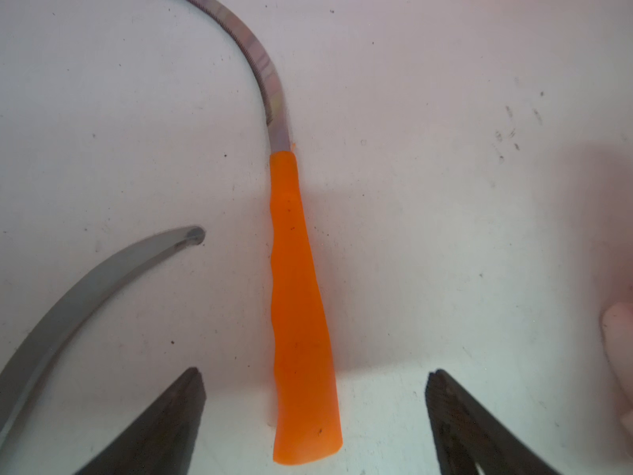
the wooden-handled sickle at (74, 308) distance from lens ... 12.8 cm
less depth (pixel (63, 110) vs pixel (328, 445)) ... pixel (328, 445)
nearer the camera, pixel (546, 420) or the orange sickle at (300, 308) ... the orange sickle at (300, 308)
